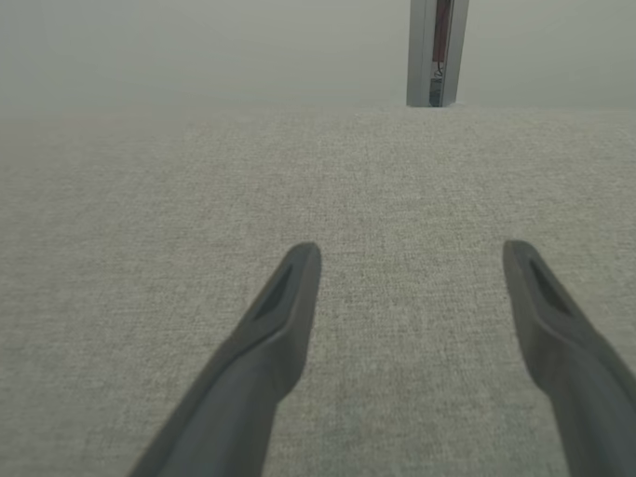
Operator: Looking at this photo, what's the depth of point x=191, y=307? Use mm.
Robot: It's roughly 173 millimetres from the lens.
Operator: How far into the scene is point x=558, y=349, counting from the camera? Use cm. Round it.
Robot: The depth is 7 centimetres.
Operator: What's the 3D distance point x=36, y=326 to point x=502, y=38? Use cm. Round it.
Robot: Around 55 centimetres, point to point.
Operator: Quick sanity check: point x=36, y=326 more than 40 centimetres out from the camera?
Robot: No.
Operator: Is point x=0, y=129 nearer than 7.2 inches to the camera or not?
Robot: No.
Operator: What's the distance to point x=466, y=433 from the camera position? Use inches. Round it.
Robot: 5 inches, roughly.
